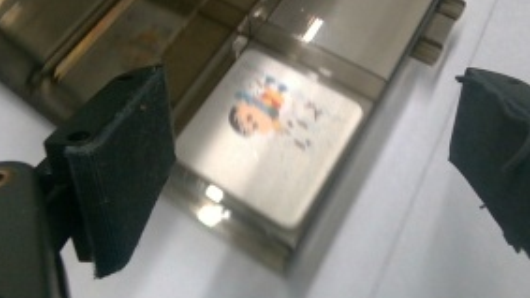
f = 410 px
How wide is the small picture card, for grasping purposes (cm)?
~6.0 cm
